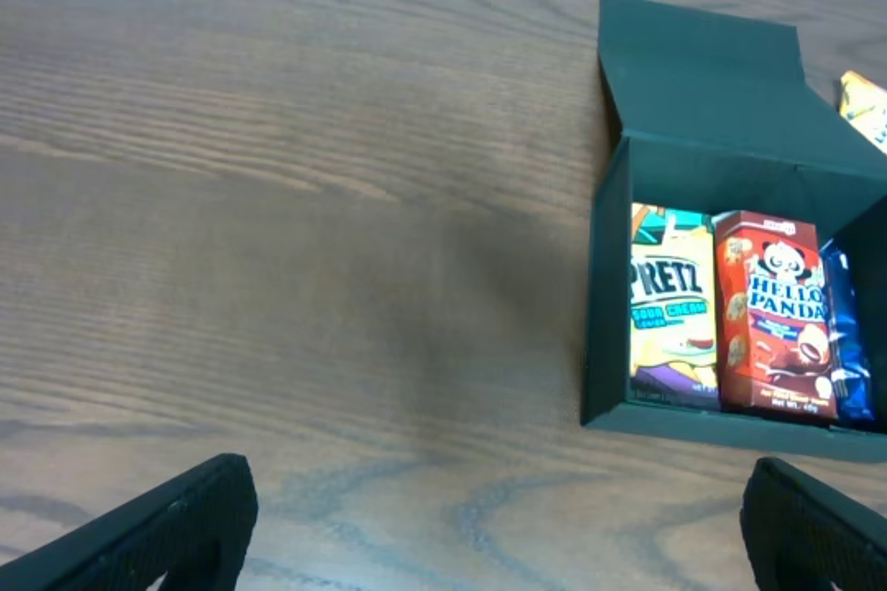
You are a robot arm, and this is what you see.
### The gripper tips — how far from the panda in centimetres?
Approx. 33.4 centimetres

